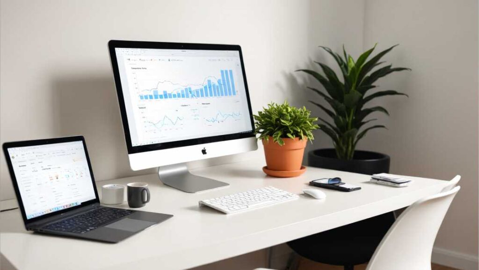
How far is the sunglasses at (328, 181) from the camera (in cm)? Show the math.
Opposite edges: (312, 182), (341, 179)
Physical size parallel to the image plane ≈ 10.5 cm
Size in the image = √((341 − 312)² + (182 − 179)²) = 29 px
Focal length ≈ 450 px
Depth = focal length × physical size ÷ size in the image = 450 × 10.5 ÷ 29 = 162.9 cm
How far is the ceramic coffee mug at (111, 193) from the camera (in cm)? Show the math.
Opposite edges: (101, 194), (124, 194)
Physical size parallel to the image plane ≈ 7.1 cm
Size in the image = 124 − 101 = 23 px
Depth = focal length × physical size ÷ size in the image = 450 × 7.1 ÷ 23 = 138.9 cm
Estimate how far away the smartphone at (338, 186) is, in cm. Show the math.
Opposite edges: (311, 180), (360, 189)
Physical size parallel to the image plane ≈ 17.2 cm
Size in the image = √((360 − 311)² + (189 − 180)²) = 50 px
Depth = focal length × physical size ÷ size in the image = 450 × 17.2 ÷ 50 = 154.8 cm
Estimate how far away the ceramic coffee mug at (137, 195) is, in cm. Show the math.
Opposite edges: (138, 182), (138, 208)
Physical size parallel to the image plane ≈ 7.5 cm
Size in the image = 208 − 182 = 26 px
Depth = focal length × physical size ÷ size in the image = 450 × 7.5 ÷ 26 = 129.8 cm
